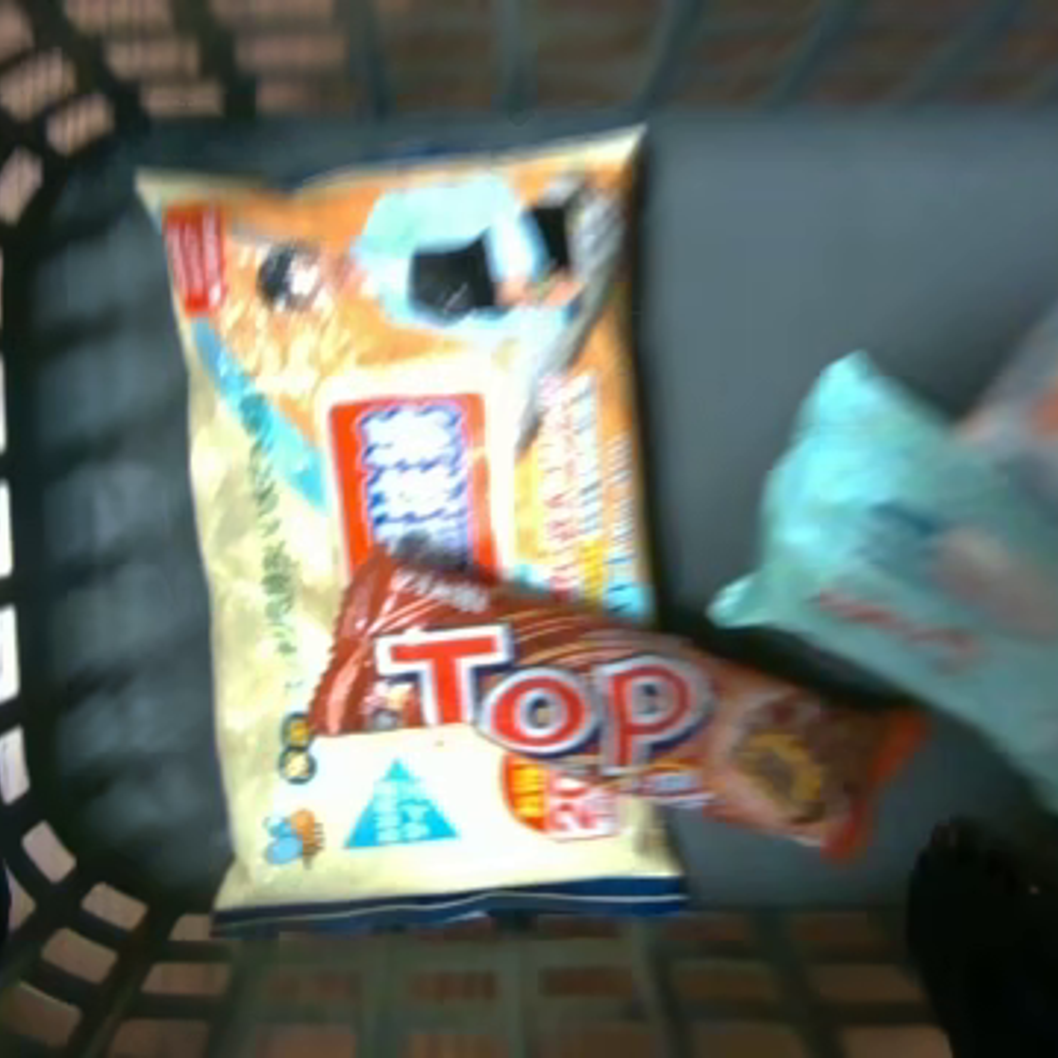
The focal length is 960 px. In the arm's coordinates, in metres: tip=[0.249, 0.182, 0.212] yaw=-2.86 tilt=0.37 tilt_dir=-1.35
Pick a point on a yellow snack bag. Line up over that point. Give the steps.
Yellow snack bag: at (401, 295)
Where the gripper would land: (434, 616)
Gap right in the picture ≈ -0.009 m
Gap up in the picture ≈ 0.082 m
Picture right, in the arm's axes = (cos(yaw), sin(yaw)) = (cos(-2.86), sin(-2.86)) = (-0.961, -0.278)
Picture up, in the arm's axes = (-sin(yaw), cos(yaw)) = (0.278, -0.961)
Move = gap right × picture right + gap up × picture up = -0.009 × (-0.961, -0.278) + 0.082 × (0.278, -0.961) = (0.031, -0.076) m
Target = tip + move = (0.249, 0.182) + (0.031, -0.076) = (0.280, 0.106) m
Length of the move = √(0.031² + (-0.076)²) = 0.082 m
Lined up before the move (within 0.02 m)? 0.082 ≥ 0.02, so no
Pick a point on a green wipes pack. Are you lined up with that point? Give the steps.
Green wipes pack: at (924, 574)
Where the gripper would land: (434, 616)
Gap right in the picture ≈ 0.133 m
Gap up in the picture ≈ 0.009 m
Picture right, in the arm's axes = (cos(yaw), sin(yaw)) = (cos(-2.86), sin(-2.86)) = (-0.961, -0.278)
Picture up, in the arm's axes = (-sin(yaw), cos(yaw)) = (0.278, -0.961)
Move = gap right × picture right + gap up × picture up = 0.133 × (-0.961, -0.278) + 0.009 × (0.278, -0.961) = (-0.125, -0.046) m
Target = tip + move = (0.249, 0.182) + (-0.125, -0.046) = (0.124, 0.136) m
Length of the move = √((-0.125)² + (-0.046)²) = 0.133 m
Lined up (within 0.02 m)? 0.133 ≥ 0.02, so no
